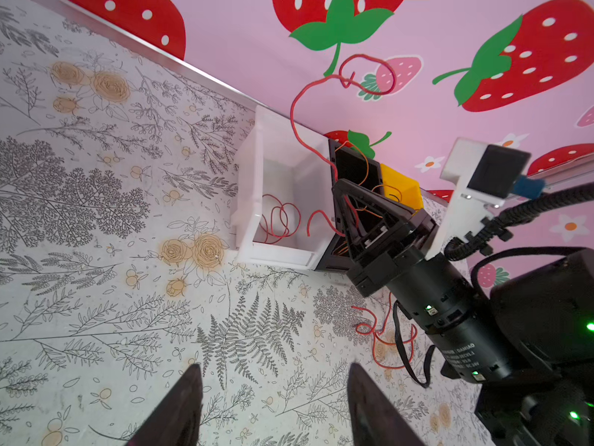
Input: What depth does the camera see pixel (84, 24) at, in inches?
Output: approximately 11.7 inches
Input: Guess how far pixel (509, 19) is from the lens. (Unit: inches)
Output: approximately 14.6 inches
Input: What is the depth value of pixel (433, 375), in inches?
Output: approximately 19.9 inches
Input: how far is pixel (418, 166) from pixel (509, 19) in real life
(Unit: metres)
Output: approximately 0.313 metres
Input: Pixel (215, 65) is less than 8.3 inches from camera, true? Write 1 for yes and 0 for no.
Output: 0
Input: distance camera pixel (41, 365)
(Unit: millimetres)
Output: approximately 190 millimetres
